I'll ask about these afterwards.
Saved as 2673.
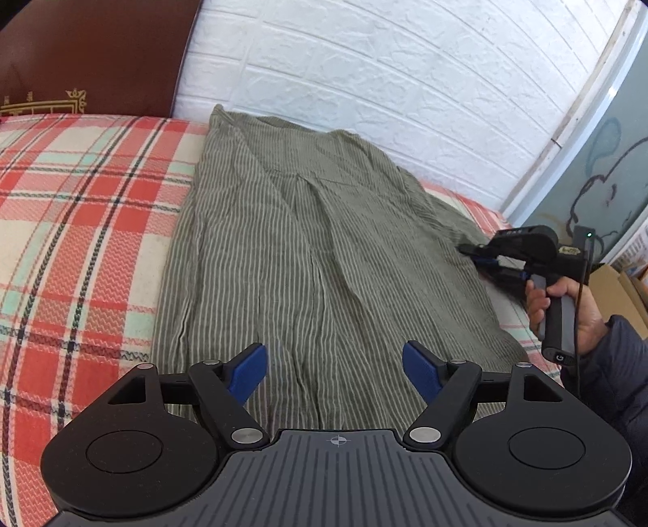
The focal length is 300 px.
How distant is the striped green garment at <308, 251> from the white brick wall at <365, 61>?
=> I get 36.5 cm.
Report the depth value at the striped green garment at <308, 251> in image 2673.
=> About 26.2 cm from the camera.
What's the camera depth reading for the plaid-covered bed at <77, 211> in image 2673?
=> The depth is 21.4 cm.
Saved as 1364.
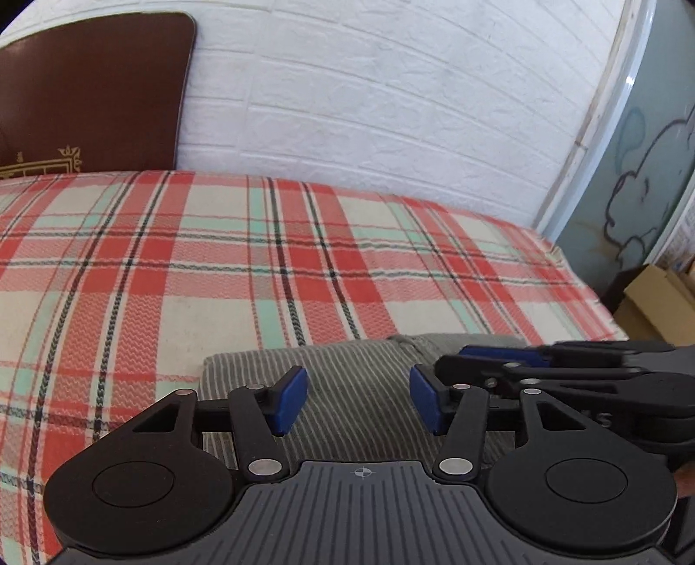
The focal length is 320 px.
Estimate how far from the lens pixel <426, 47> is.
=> It's about 40.0 cm away.
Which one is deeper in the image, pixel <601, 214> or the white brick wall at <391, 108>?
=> pixel <601, 214>
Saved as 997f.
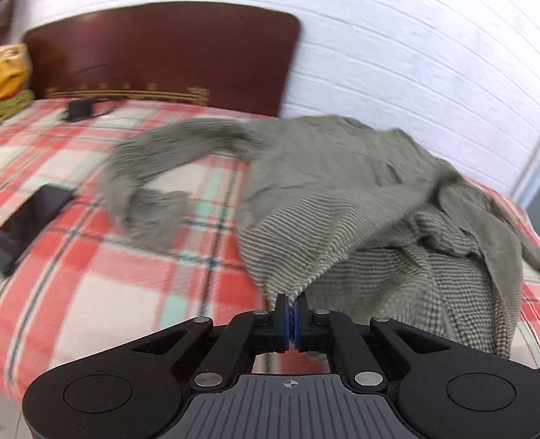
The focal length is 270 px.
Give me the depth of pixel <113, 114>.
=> Maybe 37.9 cm.
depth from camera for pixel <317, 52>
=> Roughly 49.4 cm from the viewpoint.
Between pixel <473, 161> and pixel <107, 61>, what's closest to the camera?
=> The closer one is pixel <107, 61>.
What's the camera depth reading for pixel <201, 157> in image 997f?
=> Pixel <201, 157> in image 997f sits about 31.6 cm away.
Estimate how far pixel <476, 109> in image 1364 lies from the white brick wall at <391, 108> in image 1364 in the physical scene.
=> About 16.9 cm.
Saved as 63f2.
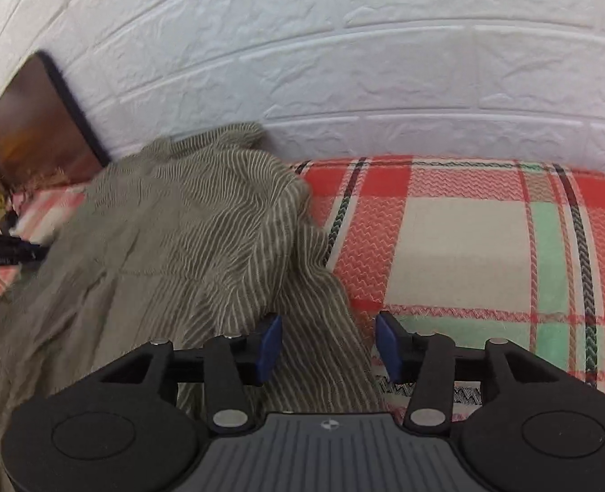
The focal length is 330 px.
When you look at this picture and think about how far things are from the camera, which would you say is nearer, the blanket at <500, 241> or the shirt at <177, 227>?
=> The blanket is the nearer one.
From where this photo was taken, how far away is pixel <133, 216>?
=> Estimated at 25.8 cm.
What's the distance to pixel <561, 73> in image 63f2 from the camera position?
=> Looks like 16.3 cm.
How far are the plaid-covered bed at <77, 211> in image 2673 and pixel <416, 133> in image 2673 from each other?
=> That's roughly 55.8 cm.
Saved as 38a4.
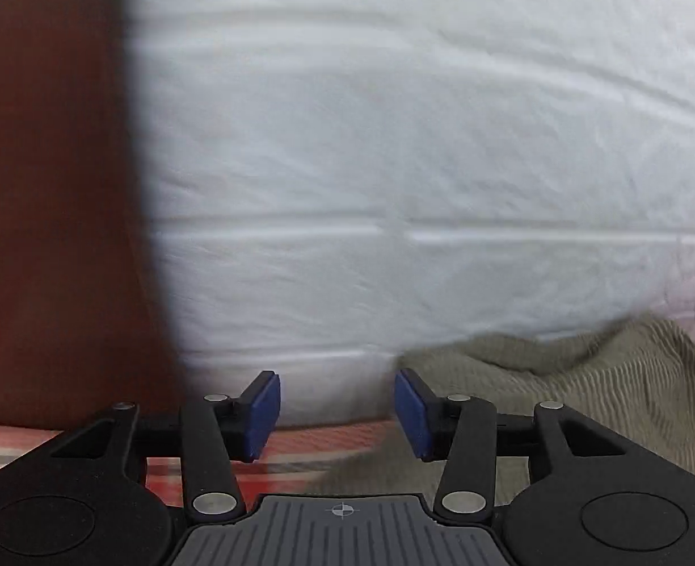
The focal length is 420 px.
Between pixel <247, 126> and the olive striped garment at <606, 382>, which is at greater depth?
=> The olive striped garment at <606, 382> is farther.
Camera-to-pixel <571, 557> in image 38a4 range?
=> It's roughly 4.4 cm from the lens.
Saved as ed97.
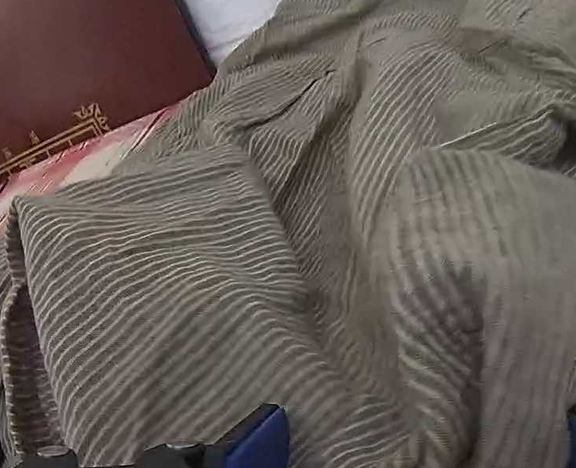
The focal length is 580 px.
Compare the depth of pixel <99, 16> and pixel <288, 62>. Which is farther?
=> Looks like pixel <99, 16>.
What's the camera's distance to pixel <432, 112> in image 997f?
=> 53.8 cm.
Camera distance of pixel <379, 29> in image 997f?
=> It's about 44.7 cm away.
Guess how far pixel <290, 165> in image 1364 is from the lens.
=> About 48.5 cm from the camera.
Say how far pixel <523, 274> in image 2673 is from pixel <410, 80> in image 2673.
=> They're about 37.1 cm apart.
